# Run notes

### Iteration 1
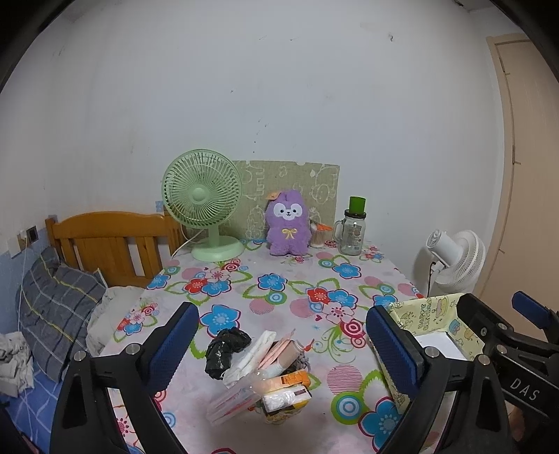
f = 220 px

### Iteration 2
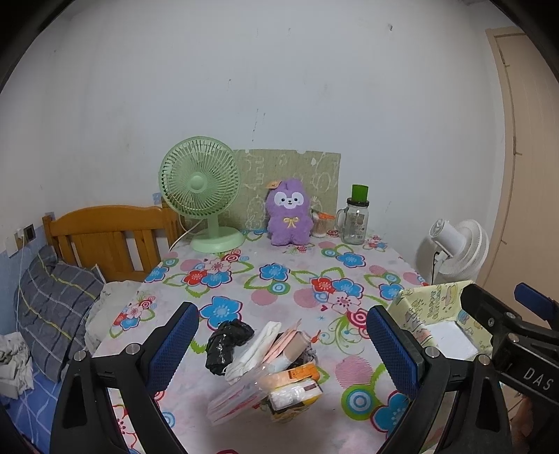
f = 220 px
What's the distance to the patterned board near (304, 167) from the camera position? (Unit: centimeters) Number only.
70.2
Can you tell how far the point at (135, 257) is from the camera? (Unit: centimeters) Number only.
77.6
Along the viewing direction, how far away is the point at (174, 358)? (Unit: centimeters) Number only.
7.6
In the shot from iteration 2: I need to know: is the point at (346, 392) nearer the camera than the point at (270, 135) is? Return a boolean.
True
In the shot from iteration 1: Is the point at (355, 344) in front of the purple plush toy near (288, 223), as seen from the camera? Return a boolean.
True
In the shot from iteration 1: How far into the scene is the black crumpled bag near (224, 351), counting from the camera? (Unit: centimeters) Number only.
29.1
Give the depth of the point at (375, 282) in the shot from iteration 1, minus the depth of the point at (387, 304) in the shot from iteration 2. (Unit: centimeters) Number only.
14.0
